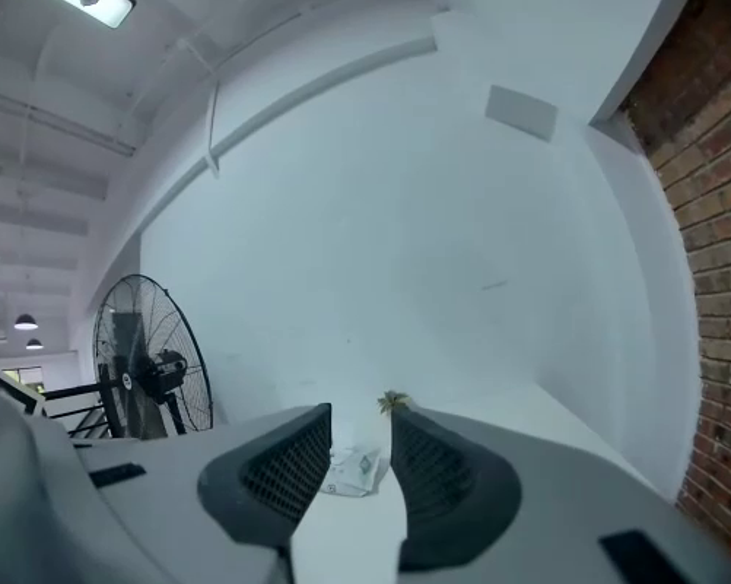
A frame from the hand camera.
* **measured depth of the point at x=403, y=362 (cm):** 62.4
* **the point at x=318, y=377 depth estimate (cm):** 70.3
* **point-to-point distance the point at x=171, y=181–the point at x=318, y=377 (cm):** 147.3
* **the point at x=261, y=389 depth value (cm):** 77.2
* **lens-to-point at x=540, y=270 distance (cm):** 52.5
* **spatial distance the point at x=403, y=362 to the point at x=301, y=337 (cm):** 35.3
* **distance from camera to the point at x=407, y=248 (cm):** 64.6
